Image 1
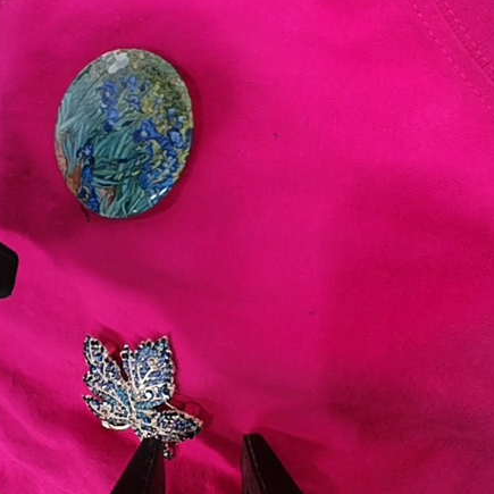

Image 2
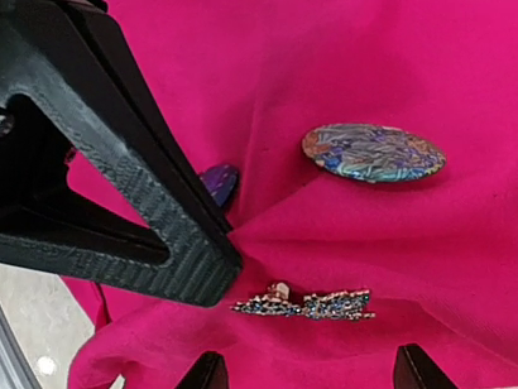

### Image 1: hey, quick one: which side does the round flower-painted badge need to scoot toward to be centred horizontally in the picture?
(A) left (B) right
B

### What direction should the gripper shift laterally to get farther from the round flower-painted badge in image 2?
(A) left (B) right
A

